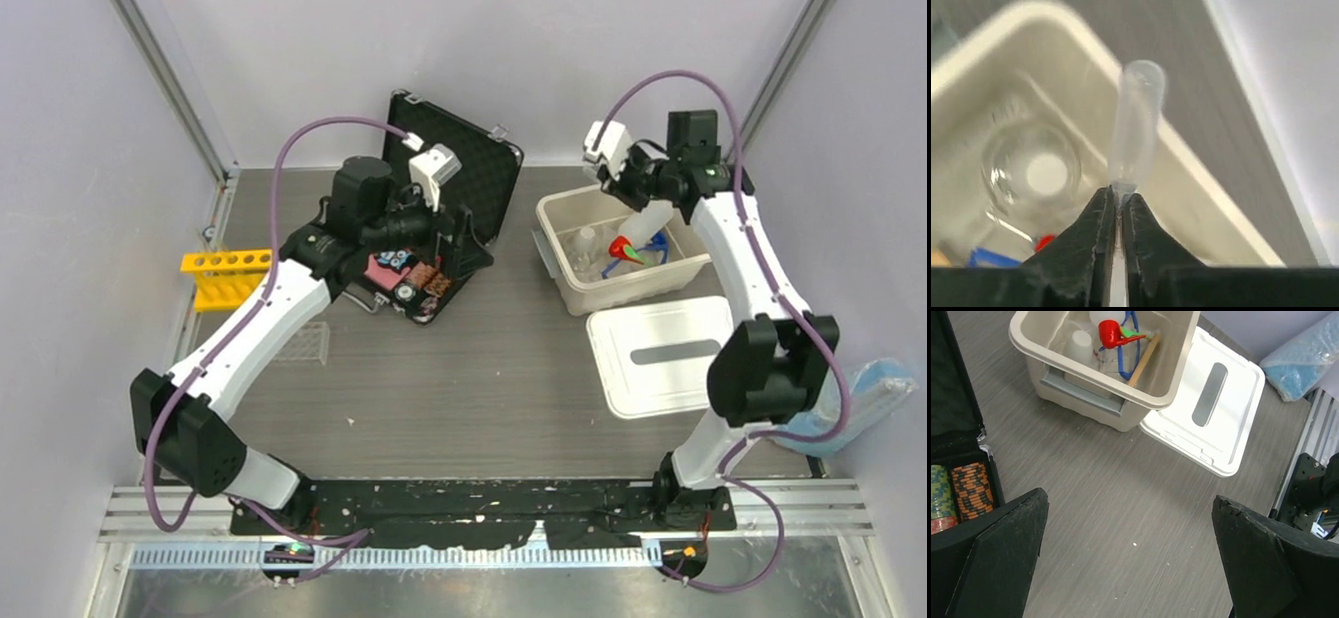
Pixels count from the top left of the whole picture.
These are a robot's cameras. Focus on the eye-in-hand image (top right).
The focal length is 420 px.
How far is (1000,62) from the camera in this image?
0.268 metres

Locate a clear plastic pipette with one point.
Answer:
[1138, 121]

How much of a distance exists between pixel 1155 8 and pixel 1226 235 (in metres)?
0.250

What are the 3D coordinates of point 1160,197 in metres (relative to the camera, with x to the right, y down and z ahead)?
(0.020, 0.036, 0.341)

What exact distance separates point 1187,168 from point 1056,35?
0.382ft

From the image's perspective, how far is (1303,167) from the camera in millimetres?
510

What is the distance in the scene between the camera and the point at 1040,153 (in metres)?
0.283

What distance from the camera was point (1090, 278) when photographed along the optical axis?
77 millimetres

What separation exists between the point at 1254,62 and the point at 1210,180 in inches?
10.04

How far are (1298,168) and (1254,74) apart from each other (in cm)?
12.7

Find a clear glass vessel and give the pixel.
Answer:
(1031, 173)

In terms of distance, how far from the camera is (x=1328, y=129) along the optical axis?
453 millimetres

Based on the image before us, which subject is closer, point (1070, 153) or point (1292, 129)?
point (1070, 153)

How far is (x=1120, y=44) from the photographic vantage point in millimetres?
416

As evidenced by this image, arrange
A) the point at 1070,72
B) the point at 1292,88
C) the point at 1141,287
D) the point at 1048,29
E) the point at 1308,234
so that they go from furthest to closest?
the point at 1308,234, the point at 1292,88, the point at 1070,72, the point at 1048,29, the point at 1141,287

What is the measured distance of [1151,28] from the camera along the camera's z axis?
17.00 inches

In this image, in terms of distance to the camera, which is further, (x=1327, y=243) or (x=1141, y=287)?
(x=1327, y=243)

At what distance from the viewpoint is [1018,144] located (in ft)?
1.207

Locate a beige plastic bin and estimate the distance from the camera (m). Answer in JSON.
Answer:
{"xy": [1033, 13], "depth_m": 0.231}

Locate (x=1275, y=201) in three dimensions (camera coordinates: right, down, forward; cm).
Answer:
(16.7, 5.7, 50.1)
